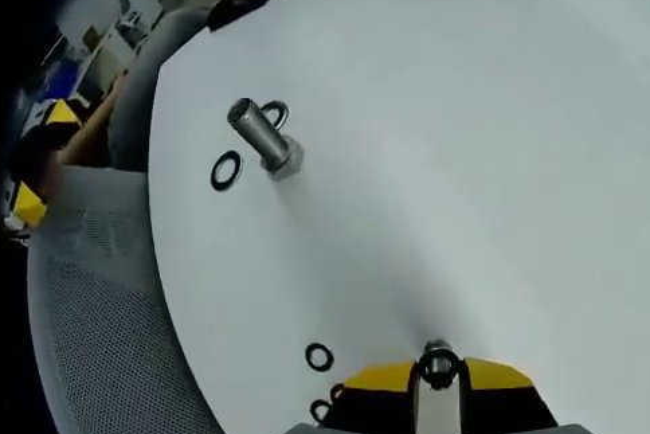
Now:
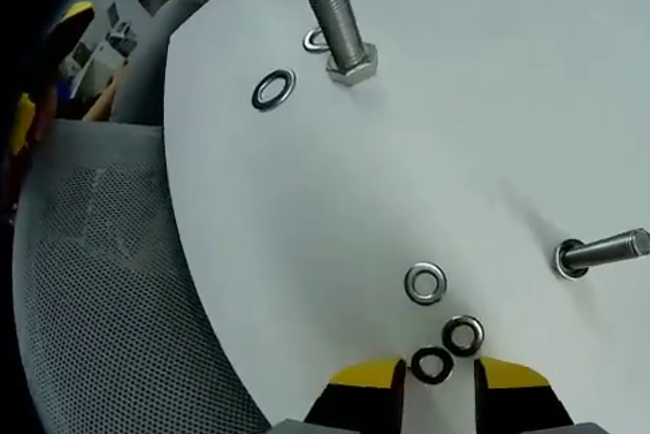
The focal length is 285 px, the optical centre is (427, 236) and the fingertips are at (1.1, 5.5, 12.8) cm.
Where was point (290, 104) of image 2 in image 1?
[238, 188]
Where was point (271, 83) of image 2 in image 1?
[226, 164]
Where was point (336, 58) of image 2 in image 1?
[266, 158]
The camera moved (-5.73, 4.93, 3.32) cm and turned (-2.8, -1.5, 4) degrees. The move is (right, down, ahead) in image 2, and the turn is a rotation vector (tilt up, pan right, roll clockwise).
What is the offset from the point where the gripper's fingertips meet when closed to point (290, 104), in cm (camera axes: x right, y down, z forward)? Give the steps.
Match in image 1: (238, 188)
Lens distortion: too large to triangulate
Depth ≈ 15.3 cm
Right of the camera ≈ -8.8 cm
Down from the camera ≈ -8.5 cm
Offset = (right, down, depth) − fingertips = (-8.8, -8.5, 15.3) − (1.1, 5.5, 12.8) = (-9.9, -14.0, 2.5) cm
Would closing now pinch that exact spot? no
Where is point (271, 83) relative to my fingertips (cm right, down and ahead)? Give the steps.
Match in image 1: (226, 164)
Lens distortion: too large to triangulate
Depth ≈ 15.8 cm
Right of the camera ≈ -11.0 cm
Down from the camera ≈ -10.8 cm
Offset = (right, down, depth) − fingertips = (-11.0, -10.8, 15.8) − (1.1, 5.5, 12.8) = (-12.1, -16.3, 3.0) cm
Would closing now pinch that exact spot? no
